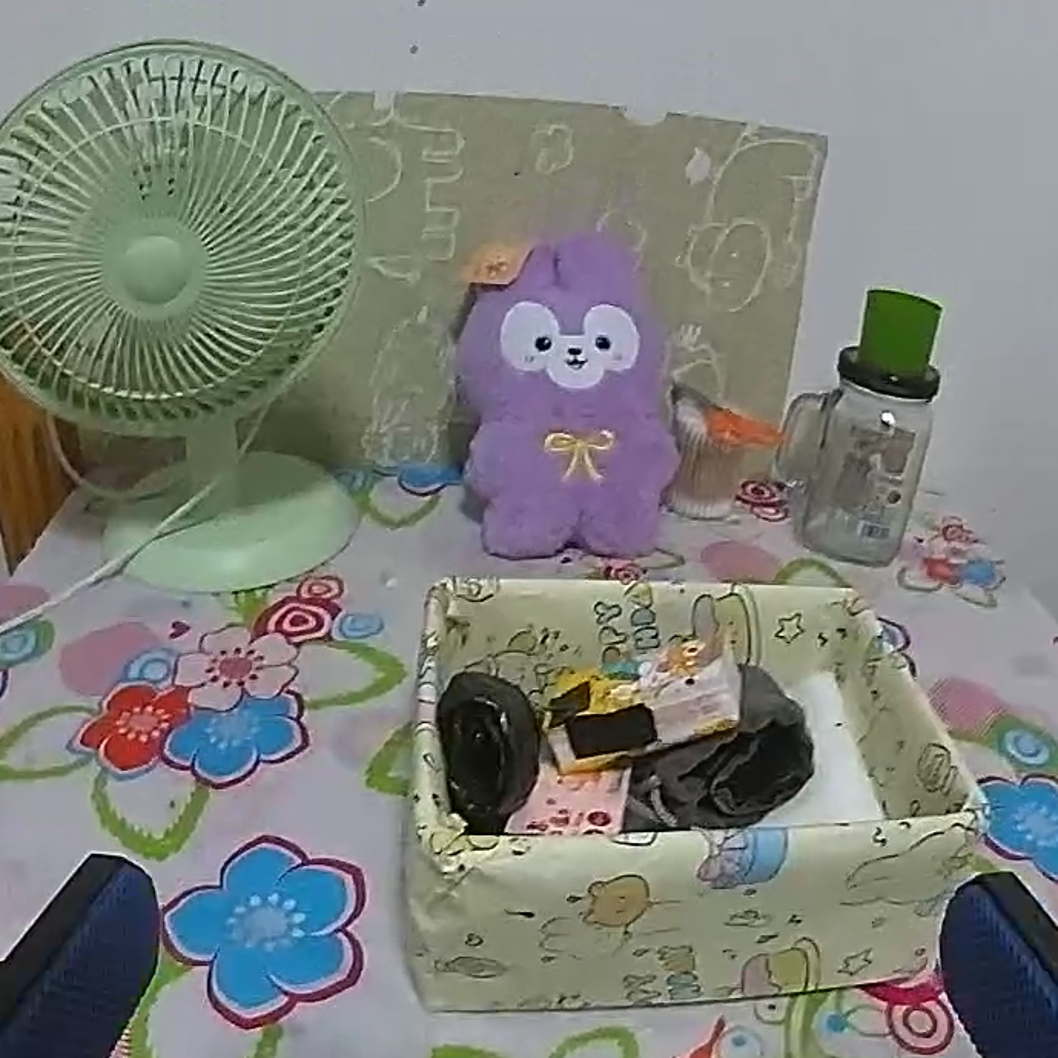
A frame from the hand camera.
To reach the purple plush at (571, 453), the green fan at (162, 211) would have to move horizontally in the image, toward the right.
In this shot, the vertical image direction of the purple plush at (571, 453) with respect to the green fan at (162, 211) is down.
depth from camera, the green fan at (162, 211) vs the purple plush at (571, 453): closer
